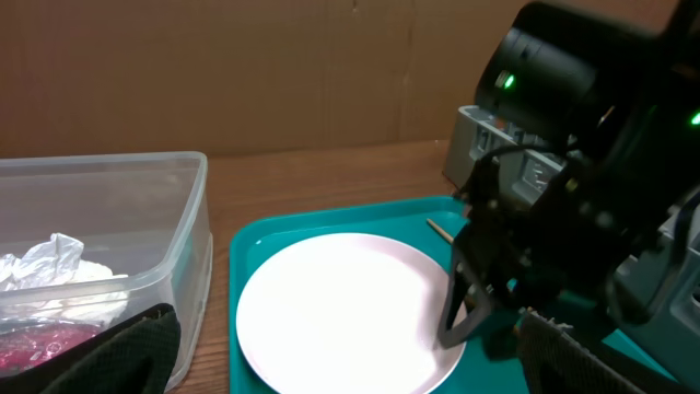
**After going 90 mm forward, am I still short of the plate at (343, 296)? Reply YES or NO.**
YES

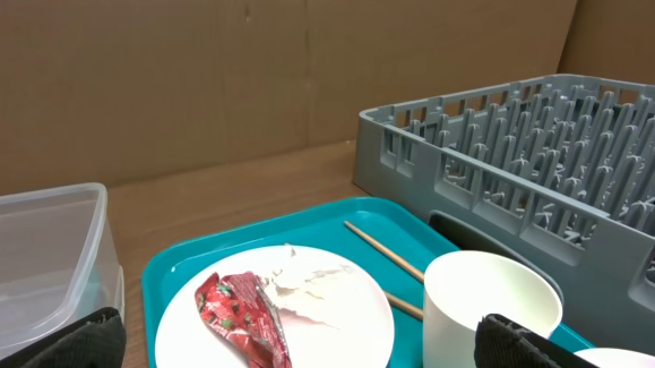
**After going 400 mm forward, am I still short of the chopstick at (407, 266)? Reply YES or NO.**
NO

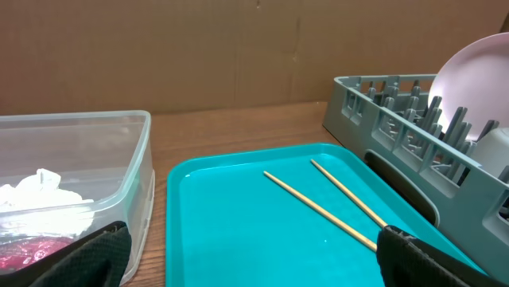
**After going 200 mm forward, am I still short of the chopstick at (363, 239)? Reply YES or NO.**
NO

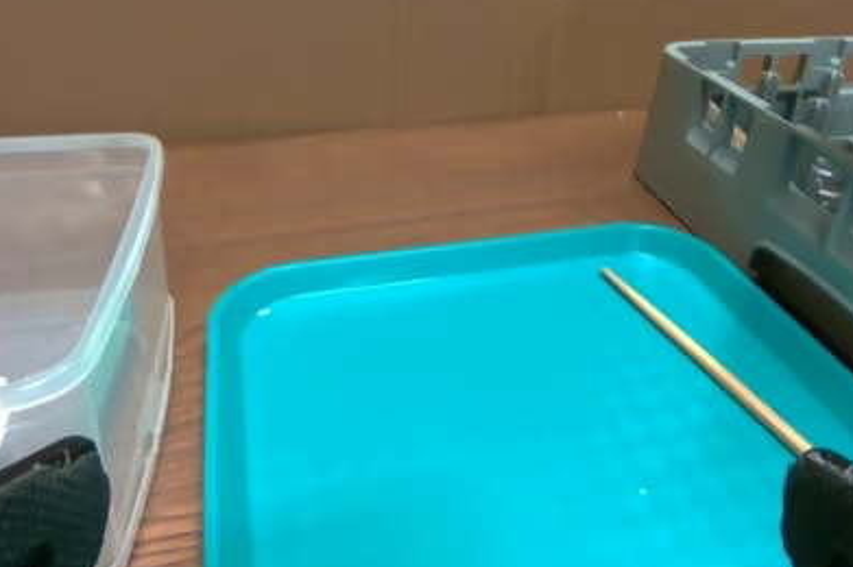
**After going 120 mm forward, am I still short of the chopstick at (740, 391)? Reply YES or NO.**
YES

